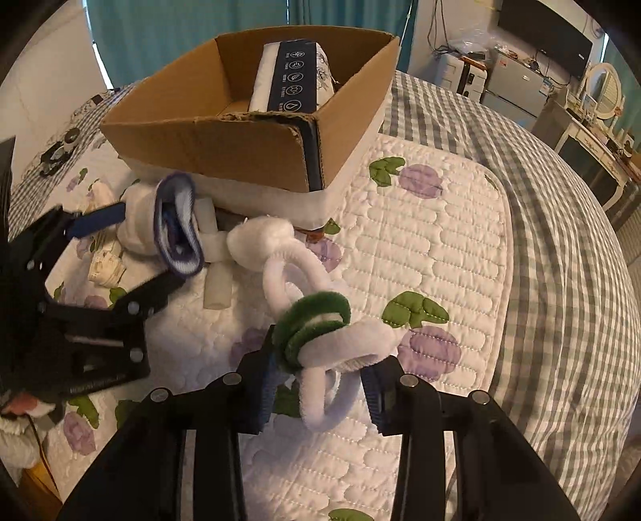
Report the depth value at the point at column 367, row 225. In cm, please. around 19.8 cm
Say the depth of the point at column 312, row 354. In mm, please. around 88 mm
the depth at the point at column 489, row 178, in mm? around 206 mm
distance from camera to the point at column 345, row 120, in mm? around 114 mm
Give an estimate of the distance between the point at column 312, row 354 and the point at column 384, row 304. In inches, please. around 3.8 in
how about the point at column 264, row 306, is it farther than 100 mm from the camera yes
